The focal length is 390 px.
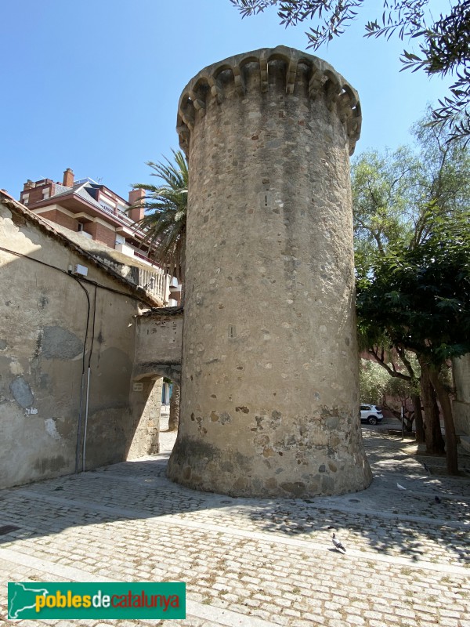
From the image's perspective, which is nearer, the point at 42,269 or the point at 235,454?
the point at 235,454

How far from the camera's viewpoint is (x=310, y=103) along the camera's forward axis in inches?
333

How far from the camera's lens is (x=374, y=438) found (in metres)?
17.9

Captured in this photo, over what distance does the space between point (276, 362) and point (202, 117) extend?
6014mm

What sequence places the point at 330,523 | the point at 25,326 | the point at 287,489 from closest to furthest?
1. the point at 330,523
2. the point at 287,489
3. the point at 25,326

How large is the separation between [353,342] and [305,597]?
5519 mm

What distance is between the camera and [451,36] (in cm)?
393

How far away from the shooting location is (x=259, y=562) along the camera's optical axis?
13.9 feet

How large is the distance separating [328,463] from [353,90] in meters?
8.11

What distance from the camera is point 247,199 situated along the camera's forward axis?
796cm

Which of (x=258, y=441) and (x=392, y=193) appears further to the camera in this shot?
(x=392, y=193)

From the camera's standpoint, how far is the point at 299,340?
23.9ft

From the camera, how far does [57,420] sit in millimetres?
8531

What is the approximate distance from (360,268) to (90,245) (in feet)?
25.3

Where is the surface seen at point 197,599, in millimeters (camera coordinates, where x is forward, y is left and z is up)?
(3436, 326, -2512)

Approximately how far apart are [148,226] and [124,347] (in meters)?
7.51

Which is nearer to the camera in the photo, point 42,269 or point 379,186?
point 42,269

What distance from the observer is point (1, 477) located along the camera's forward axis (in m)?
7.29

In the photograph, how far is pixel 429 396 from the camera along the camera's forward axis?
1325 centimetres

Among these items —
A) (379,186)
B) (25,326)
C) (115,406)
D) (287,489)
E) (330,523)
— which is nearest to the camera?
(330,523)

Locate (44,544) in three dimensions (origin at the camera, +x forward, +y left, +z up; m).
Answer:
(4.66, 2.27, -2.74)

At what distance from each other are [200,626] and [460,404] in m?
14.5

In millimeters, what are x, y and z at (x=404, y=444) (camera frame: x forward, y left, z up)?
(15391, -6666, -5157)
